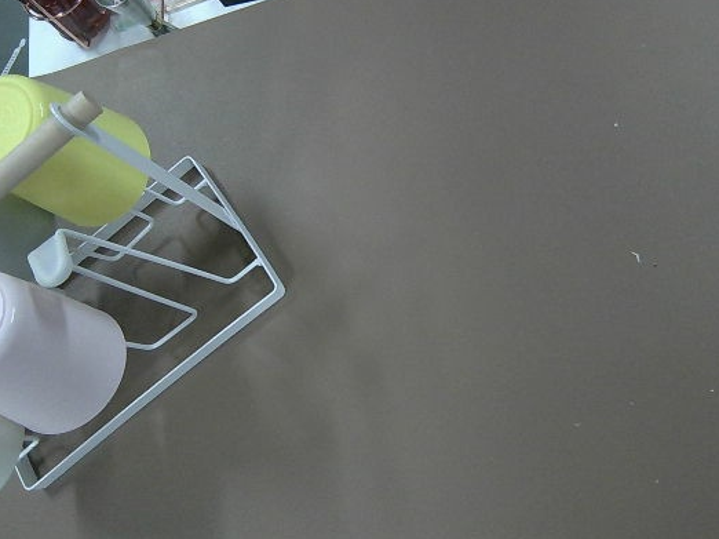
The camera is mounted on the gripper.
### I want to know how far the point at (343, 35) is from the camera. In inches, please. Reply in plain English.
It's 18.7 inches away.

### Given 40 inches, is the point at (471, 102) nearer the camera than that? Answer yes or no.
Yes.

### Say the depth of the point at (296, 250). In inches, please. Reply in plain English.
Roughly 17.5 inches from the viewpoint.

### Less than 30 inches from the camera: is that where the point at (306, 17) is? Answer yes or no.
Yes.

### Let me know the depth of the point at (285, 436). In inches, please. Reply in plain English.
Its depth is about 16.3 inches.

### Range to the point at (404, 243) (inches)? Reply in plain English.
It's 16.6 inches away.

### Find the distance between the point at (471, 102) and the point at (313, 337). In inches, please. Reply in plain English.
About 7.5 inches, straight-line.

